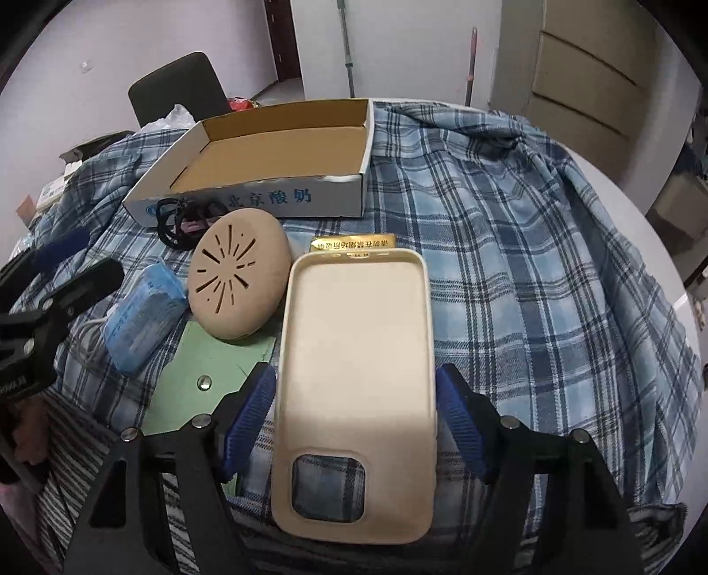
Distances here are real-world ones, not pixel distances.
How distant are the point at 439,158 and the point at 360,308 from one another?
0.19m

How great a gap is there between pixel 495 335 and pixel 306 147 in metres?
0.26

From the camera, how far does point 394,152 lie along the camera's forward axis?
25.9 centimetres

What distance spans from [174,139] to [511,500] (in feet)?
1.57

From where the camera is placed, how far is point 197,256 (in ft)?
0.52

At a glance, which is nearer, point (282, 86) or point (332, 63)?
point (332, 63)

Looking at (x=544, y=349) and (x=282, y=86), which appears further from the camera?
(x=282, y=86)

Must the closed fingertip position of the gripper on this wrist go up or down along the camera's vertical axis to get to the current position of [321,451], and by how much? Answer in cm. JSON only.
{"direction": "down", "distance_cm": 3.1}

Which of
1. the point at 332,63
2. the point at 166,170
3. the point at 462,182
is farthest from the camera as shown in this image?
the point at 332,63

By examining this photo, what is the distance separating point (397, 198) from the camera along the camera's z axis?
8.41 inches

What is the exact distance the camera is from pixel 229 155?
27.7 centimetres

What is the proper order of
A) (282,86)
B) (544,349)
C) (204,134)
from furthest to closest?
(282,86)
(204,134)
(544,349)

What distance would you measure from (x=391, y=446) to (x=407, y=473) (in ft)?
0.05

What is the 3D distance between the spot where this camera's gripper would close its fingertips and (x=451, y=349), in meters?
0.06

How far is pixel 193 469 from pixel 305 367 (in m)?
0.07

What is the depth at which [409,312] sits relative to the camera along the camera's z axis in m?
0.12

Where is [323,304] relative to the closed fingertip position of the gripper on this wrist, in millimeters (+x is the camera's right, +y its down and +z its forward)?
(-15, -32, 3)

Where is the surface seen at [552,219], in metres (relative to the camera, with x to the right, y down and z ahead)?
(0.164, -0.063, 0.172)

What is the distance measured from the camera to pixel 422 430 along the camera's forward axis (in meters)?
0.10

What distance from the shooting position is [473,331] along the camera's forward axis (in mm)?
149

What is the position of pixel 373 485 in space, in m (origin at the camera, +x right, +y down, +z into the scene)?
(0.009, 0.080, 0.094)

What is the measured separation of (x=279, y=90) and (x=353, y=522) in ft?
12.78

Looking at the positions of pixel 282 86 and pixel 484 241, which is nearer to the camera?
pixel 484 241

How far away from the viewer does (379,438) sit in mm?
104

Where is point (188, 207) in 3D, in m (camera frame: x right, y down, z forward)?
(-0.128, -0.069, 0.176)

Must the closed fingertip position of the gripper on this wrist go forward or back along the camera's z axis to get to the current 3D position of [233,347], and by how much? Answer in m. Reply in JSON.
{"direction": "forward", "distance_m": 0.020}

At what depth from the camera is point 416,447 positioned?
0.10 meters
